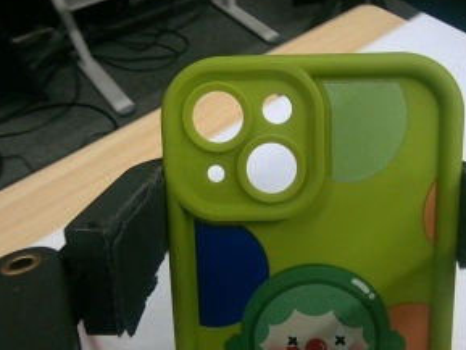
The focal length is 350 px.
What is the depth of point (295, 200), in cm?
7.8
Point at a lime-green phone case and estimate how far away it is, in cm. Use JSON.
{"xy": [313, 192], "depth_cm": 7.7}
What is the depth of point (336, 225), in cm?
8.0
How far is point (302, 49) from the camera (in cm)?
50.0
